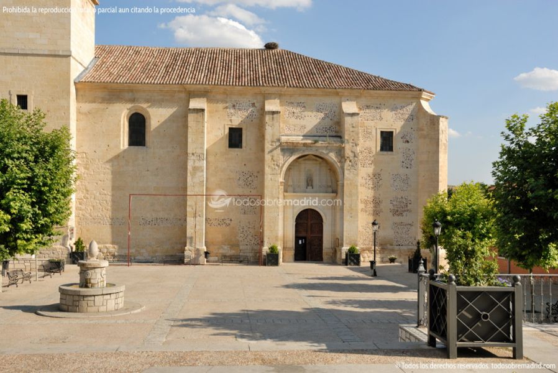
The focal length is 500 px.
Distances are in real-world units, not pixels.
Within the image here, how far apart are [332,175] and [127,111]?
11504mm

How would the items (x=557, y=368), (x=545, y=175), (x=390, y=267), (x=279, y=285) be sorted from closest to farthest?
(x=557, y=368)
(x=545, y=175)
(x=279, y=285)
(x=390, y=267)

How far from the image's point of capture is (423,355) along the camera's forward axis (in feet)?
26.6

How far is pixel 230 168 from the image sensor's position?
2673cm

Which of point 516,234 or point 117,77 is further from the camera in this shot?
point 117,77

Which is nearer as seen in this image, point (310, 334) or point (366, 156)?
point (310, 334)

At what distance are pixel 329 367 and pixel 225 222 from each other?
19.3 meters

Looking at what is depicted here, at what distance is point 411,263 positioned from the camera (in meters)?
23.5

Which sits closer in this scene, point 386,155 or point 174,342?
point 174,342

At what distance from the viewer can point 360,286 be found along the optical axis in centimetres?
1847

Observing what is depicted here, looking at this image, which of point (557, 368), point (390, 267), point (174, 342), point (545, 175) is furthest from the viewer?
point (390, 267)

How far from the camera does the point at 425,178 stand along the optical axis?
89.3 feet

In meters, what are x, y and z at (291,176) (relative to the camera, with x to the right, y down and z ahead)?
(0.66, -0.56, 27.17)

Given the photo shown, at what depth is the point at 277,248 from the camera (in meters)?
25.3

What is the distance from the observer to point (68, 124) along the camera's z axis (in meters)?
24.7

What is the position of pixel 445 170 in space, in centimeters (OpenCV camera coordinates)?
(914, -91, 2728)

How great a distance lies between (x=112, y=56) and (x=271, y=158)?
1121cm

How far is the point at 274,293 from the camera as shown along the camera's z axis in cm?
1620

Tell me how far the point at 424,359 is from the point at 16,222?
12871 mm

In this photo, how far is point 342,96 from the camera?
27172 mm

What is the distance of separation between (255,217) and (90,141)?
954 cm

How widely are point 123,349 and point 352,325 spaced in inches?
198

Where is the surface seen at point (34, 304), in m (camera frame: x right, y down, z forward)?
(-6.64, 3.22, 13.48)
